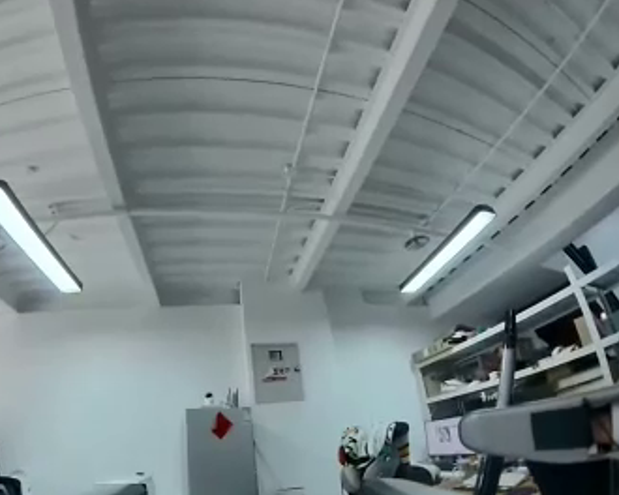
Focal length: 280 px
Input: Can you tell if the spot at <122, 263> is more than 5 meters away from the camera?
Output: No
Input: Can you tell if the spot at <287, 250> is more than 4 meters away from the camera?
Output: No
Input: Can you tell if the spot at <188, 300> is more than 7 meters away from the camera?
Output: No
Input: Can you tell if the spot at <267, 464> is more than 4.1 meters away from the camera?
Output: No
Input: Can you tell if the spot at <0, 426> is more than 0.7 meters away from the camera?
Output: Yes
